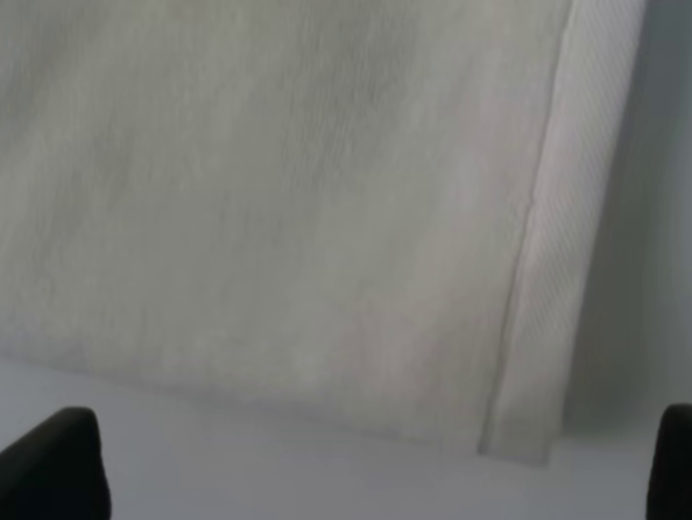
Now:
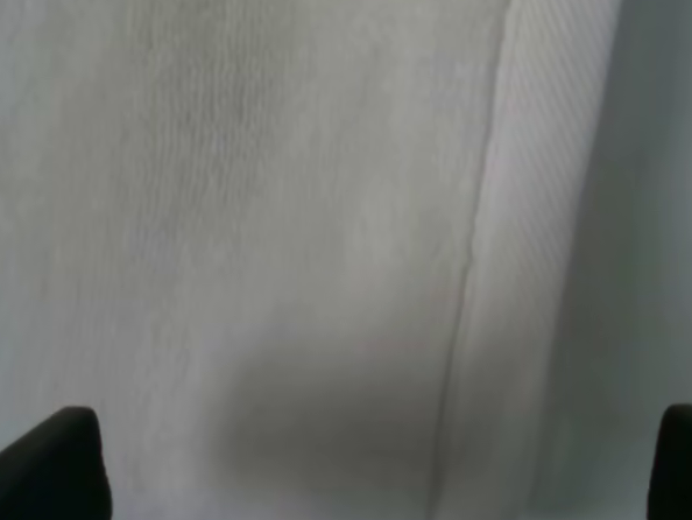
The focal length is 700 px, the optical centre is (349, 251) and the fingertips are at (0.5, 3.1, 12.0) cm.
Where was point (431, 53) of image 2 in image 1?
[510, 58]
